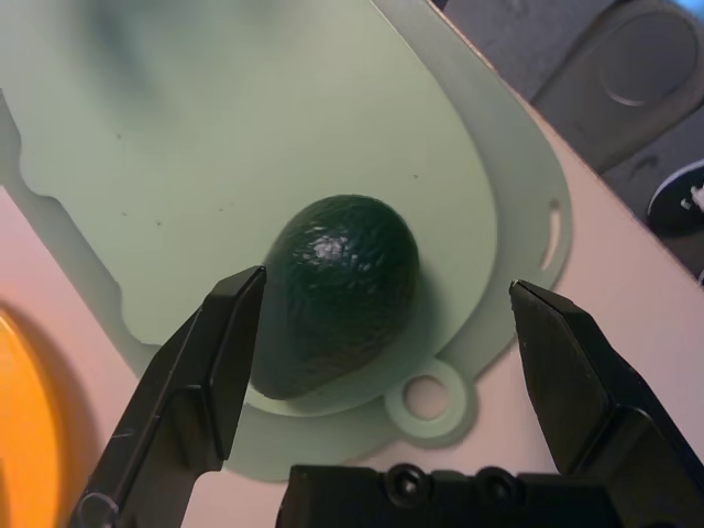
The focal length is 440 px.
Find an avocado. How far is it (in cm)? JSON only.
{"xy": [343, 264], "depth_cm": 13.6}
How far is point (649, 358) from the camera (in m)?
0.167
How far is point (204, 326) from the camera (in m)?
0.093
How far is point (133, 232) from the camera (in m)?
0.224
